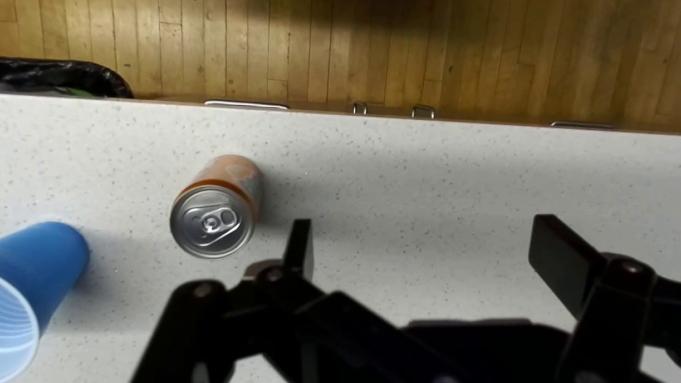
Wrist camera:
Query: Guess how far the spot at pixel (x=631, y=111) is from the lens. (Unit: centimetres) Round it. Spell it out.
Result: One hundred thirty centimetres.
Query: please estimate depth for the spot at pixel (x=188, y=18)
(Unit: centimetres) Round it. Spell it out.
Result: One hundred ten centimetres.
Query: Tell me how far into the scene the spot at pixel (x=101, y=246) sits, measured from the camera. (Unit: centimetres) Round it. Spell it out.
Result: Thirty-seven centimetres.
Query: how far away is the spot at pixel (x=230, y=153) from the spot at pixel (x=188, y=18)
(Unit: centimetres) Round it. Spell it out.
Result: Ninety centimetres.
